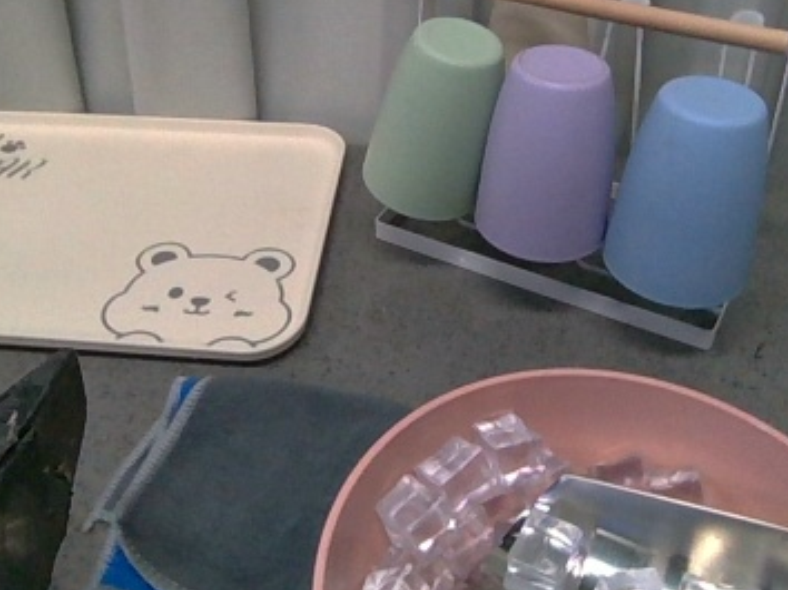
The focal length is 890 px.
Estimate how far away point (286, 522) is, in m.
0.40
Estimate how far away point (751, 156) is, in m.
0.43
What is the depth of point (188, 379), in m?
0.47
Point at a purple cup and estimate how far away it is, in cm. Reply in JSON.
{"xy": [546, 174], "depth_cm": 47.9}
